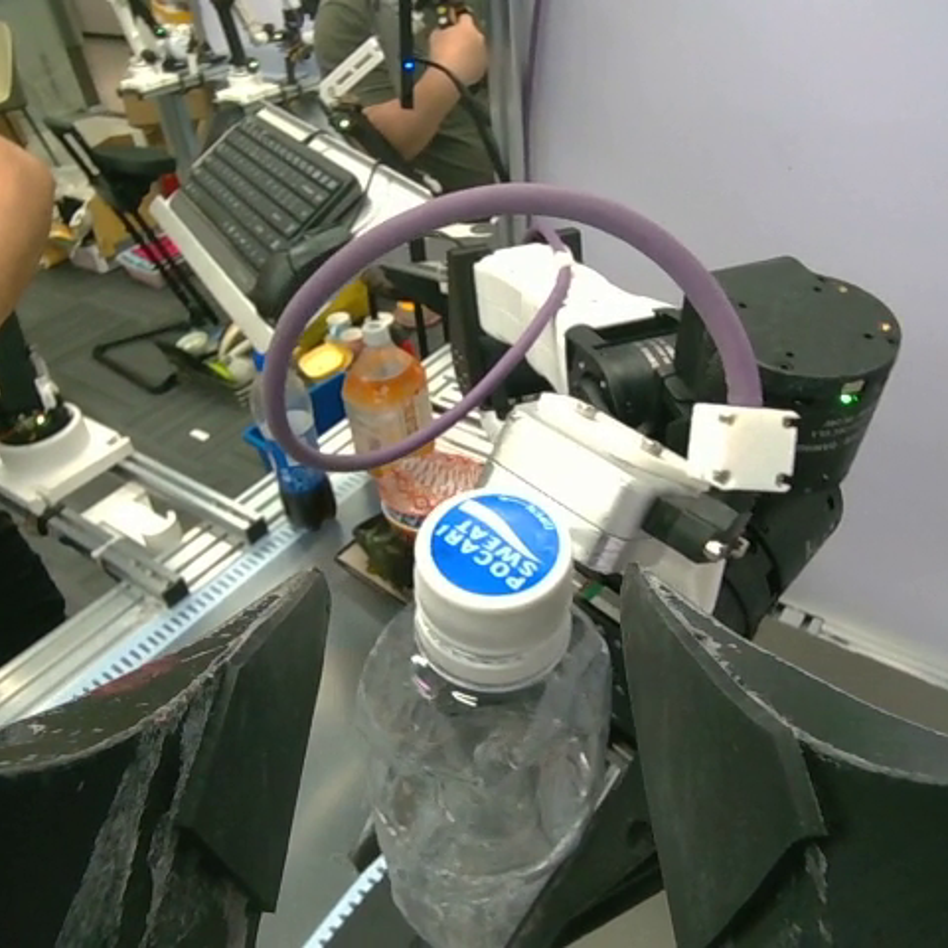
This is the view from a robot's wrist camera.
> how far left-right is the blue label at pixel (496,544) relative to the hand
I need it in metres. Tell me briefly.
I'd say 0.004 m to the right.
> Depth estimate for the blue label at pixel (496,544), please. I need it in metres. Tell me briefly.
0.144 m or so.
